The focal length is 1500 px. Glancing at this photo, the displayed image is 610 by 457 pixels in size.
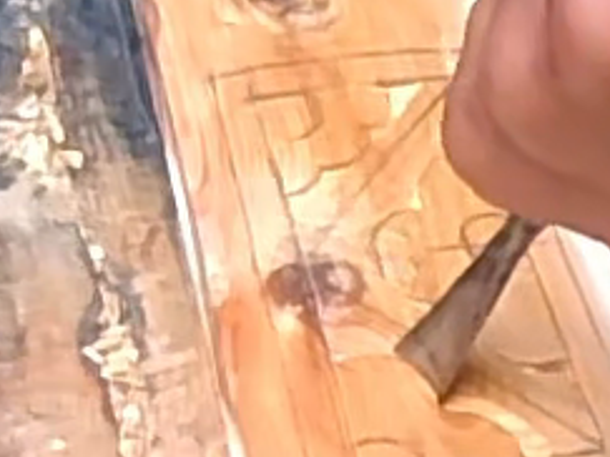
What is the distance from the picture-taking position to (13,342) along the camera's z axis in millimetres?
373

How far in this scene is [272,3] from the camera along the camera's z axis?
41.2 centimetres

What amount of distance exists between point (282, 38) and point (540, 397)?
0.414 feet

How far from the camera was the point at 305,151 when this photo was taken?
378 mm

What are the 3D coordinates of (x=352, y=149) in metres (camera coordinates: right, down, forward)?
(0.012, -0.020, 0.379)

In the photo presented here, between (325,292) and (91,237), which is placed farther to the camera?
(91,237)

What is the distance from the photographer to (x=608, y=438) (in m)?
0.330

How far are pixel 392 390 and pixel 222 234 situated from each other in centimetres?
5.9

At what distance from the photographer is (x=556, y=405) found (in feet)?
1.095

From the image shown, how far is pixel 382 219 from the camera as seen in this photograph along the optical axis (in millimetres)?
364

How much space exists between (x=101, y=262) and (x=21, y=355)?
3.6 centimetres

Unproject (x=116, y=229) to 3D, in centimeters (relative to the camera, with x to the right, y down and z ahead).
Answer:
(-5.0, 0.0, 39.7)

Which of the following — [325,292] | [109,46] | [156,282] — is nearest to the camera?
[325,292]

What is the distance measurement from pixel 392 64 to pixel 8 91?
115mm

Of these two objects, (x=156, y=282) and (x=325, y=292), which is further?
(x=156, y=282)

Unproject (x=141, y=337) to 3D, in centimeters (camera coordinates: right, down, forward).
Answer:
(-4.1, 2.7, 37.5)

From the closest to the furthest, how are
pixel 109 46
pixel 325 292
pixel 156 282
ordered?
pixel 325 292
pixel 156 282
pixel 109 46

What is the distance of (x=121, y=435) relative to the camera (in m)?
0.357

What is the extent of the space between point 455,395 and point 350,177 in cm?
6.7

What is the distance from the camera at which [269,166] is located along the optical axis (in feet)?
1.231

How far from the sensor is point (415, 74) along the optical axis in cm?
39.8

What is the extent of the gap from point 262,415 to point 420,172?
80 millimetres
